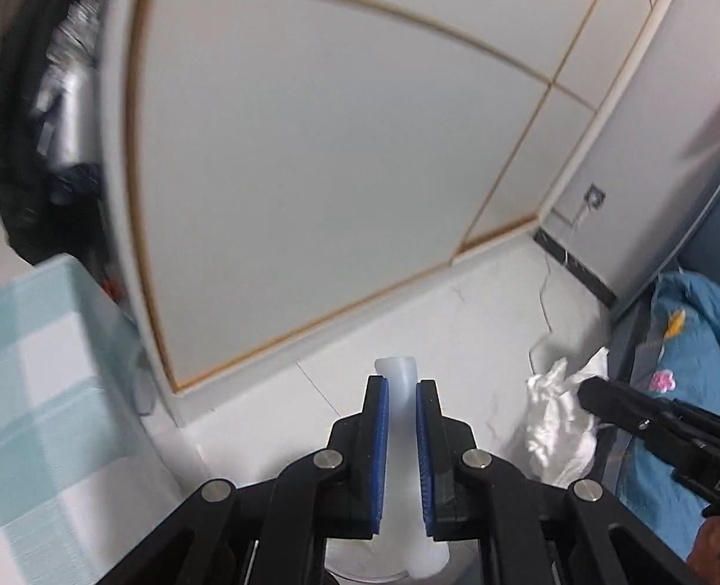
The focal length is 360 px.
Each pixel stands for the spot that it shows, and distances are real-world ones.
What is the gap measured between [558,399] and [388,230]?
0.510 meters

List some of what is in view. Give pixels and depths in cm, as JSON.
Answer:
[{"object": "white cup", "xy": [397, 428], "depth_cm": 11.7}]

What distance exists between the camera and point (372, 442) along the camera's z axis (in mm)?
83

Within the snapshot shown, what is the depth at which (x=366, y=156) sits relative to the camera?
0.458m

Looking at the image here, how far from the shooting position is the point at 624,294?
1203 millimetres

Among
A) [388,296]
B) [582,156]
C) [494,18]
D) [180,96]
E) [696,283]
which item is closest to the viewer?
[180,96]

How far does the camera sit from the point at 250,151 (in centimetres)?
33.6

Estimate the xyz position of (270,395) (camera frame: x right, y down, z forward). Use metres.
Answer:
(-0.186, 0.208, 0.702)

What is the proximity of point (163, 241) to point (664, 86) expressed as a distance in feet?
5.358

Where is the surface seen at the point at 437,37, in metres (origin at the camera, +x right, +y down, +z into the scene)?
(0.086, -0.318, 0.357)

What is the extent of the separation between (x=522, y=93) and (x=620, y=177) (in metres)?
0.930

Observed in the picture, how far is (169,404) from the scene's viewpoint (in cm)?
52.2

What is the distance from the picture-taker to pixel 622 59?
79.7 centimetres

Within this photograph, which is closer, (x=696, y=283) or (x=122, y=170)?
(x=122, y=170)

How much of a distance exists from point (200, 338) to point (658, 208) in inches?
62.42

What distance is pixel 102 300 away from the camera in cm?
36.3

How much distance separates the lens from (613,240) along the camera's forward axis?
1.250 m

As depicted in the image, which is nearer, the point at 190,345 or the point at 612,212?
the point at 190,345
